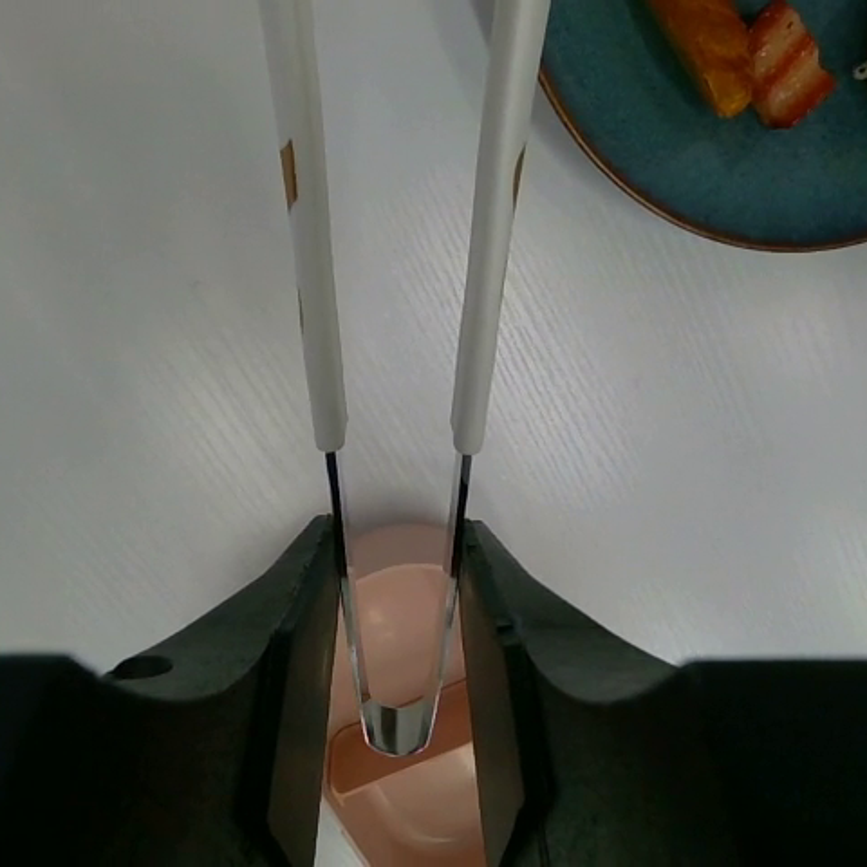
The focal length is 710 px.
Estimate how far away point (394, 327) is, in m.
0.27
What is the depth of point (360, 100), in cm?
24.0
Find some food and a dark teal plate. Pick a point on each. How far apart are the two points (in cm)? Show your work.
Food: at (793, 82), depth: about 22.5 cm
Dark teal plate: at (846, 179), depth: about 24.7 cm
Offset in the image plane: about 3.8 cm
Depth offset = 24.7 - 22.5 = 2.2 cm
Distance = sqrt(offset in the image plane^2 + depth offset^2) = sqrt(3.8^2 + 2.2^2) = 4.4 cm
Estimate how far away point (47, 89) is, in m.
0.23
